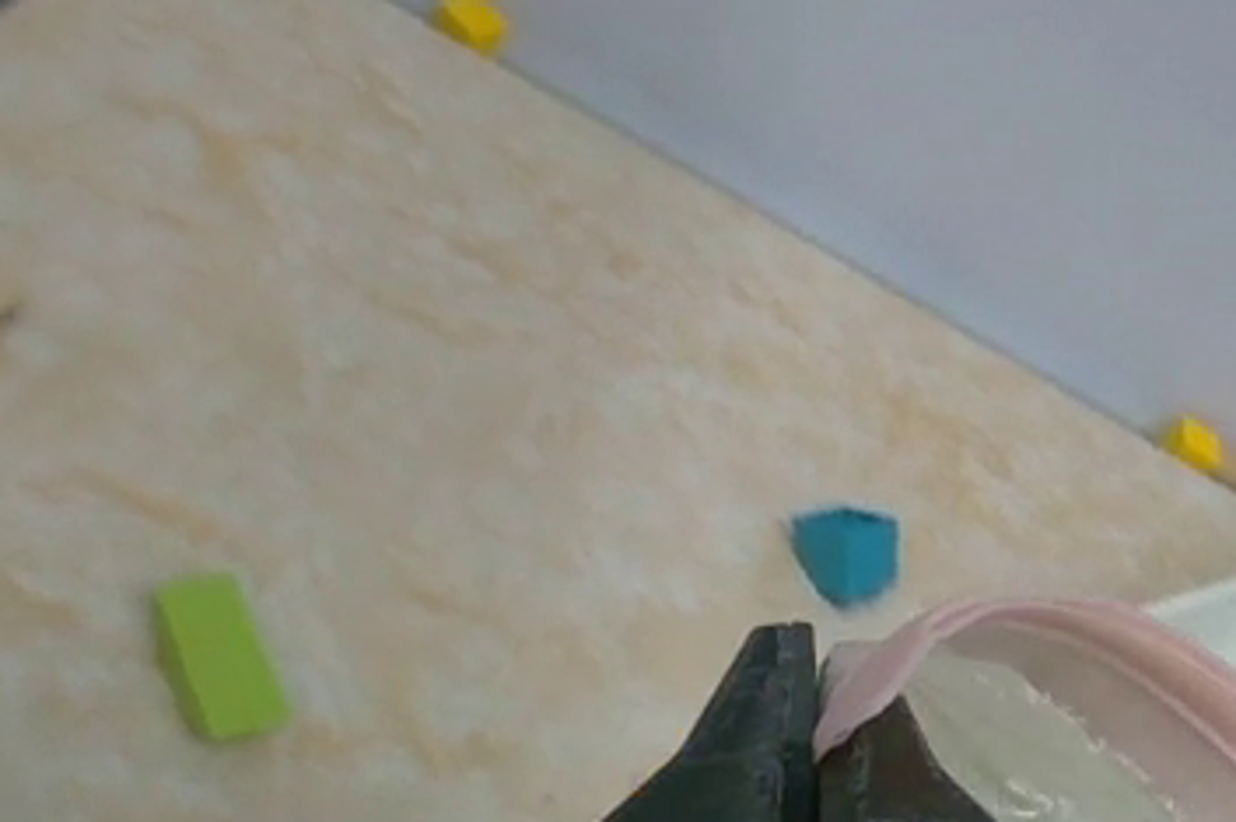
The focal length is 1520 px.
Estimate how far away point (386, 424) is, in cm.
55.9
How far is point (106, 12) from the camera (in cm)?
61.4
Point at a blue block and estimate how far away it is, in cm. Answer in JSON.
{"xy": [845, 536], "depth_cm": 61.8}
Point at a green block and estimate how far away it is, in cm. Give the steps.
Position in the image: (215, 659)
Edge pixels: (184, 579), (246, 735)
Apparent size = sqrt((246 - 184)^2 + (735 - 579)^2) = 168 px
Physical size: about 5.3 cm
Distance from the camera = focal length * physical size / apparent size = 1520 * 5.3 / 168 = 48.0 cm
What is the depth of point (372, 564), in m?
0.520
